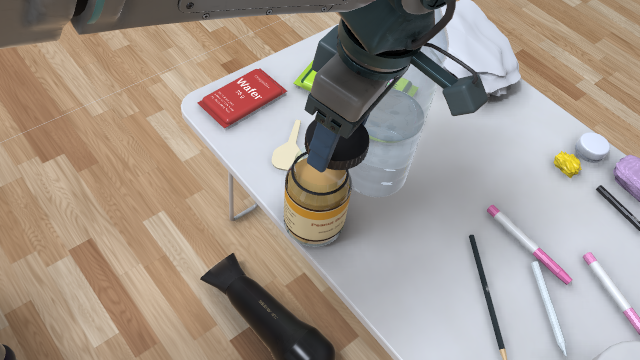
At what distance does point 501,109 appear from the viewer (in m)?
0.88

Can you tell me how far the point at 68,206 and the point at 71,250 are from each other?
9.9 centimetres

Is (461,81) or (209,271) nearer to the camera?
(461,81)

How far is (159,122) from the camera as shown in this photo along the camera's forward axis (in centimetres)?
121.8

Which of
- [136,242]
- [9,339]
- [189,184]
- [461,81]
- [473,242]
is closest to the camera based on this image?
[461,81]

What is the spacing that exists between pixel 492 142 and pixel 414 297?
0.957ft

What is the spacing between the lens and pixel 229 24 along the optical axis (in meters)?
1.43

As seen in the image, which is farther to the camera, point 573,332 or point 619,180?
point 619,180

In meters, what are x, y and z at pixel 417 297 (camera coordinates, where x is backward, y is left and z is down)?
(-0.677, -0.117, 0.141)

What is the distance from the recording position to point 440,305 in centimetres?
67.3

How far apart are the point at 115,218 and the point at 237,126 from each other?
395 millimetres

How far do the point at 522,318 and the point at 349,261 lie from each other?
0.22 metres

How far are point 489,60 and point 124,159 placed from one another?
73.2 centimetres

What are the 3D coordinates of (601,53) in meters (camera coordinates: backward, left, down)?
(-1.479, -0.739, -0.332)

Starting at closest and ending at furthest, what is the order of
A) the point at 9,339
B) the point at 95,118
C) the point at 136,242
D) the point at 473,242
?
1. the point at 473,242
2. the point at 9,339
3. the point at 136,242
4. the point at 95,118

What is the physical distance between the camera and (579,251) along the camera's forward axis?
73.4cm

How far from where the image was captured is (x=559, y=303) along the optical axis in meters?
0.69

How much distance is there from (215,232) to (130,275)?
16.9 centimetres

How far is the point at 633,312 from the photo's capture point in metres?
0.67

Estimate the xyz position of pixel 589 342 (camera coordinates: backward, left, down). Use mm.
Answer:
(-660, -316, 190)

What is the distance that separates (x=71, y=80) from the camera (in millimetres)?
1273

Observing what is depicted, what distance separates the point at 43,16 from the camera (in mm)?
239

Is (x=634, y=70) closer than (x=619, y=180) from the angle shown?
No
